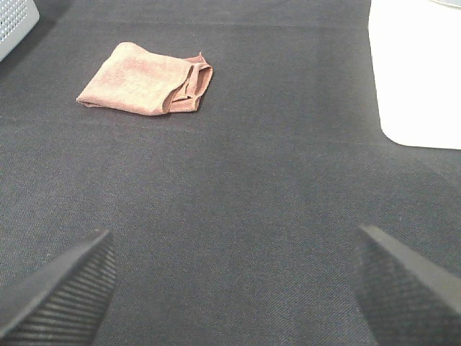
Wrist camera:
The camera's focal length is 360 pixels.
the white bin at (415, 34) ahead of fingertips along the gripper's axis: 28.2 centimetres
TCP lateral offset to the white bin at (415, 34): 19.1 centimetres right
